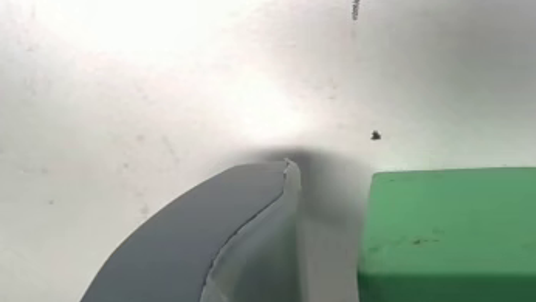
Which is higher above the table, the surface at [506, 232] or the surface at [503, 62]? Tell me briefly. It's the surface at [506, 232].
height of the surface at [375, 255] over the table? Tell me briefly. Its height is 37 millimeters.
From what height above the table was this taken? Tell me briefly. It's 132 millimeters up.
